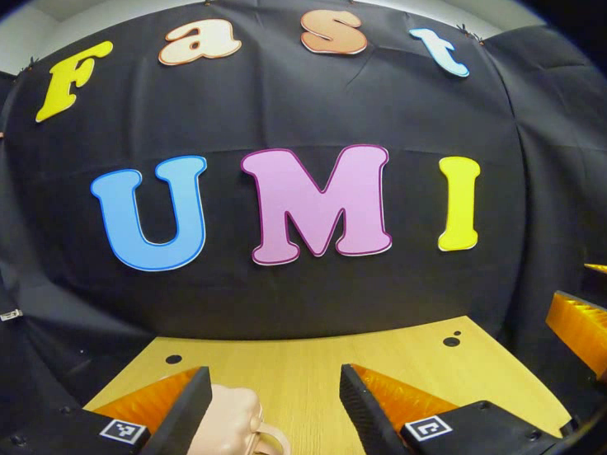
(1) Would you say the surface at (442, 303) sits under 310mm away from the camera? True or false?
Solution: false
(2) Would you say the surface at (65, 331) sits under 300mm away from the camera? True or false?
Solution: false
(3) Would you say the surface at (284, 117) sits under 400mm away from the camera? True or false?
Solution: false
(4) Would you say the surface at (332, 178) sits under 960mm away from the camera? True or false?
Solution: true
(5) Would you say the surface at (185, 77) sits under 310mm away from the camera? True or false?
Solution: false
